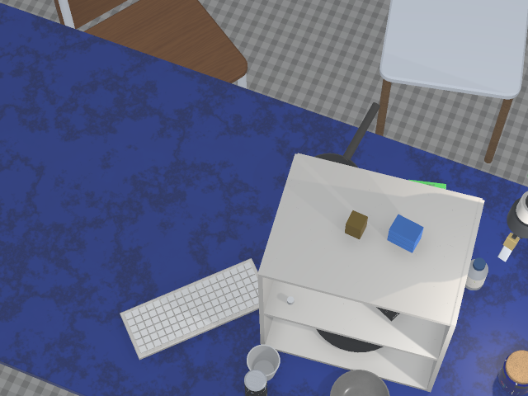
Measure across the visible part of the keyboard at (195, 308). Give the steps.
Physical span ≈ 13.0 cm
Edge pixels: (185, 285), (205, 331)
Span in pixels = √((205 − 185)² + (331 − 285)²) = 50 px
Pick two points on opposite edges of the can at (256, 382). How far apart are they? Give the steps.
Physical span ≈ 5.2 cm
Edge pixels: (244, 382), (266, 382)
Span in pixels = 266 − 244 = 22 px
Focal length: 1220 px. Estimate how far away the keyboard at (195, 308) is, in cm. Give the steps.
Depth = focal length × physical span / span in pixels = 1220 × 13.0 / 50 = 317.2 cm
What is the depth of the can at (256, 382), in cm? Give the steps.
Depth = focal length × physical span / span in pixels = 1220 × 5.2 / 22 = 288.4 cm
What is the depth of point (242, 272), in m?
3.068
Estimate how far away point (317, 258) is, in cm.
259.5
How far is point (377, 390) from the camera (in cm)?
293.4
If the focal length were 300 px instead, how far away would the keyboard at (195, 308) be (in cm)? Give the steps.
Depth = focal length × physical span / span in pixels = 300 × 13.0 / 50 = 78.0 cm
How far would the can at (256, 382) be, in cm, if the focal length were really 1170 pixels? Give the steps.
Depth = focal length × physical span / span in pixels = 1170 × 5.2 / 22 = 276.5 cm
